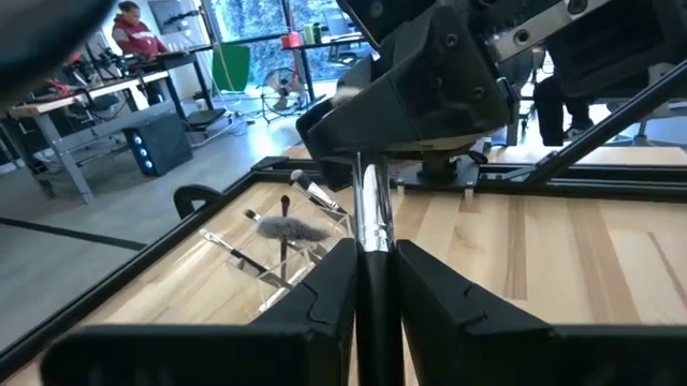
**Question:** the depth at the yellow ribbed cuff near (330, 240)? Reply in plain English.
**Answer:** I can't answer that: there isn't a yellow ribbed cuff in the photo.

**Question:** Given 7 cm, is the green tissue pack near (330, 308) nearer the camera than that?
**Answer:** I can't find the green tissue pack in this picture.

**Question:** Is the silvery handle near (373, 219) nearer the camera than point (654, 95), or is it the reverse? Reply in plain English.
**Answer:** The silvery handle near (373, 219) is the nearer one.

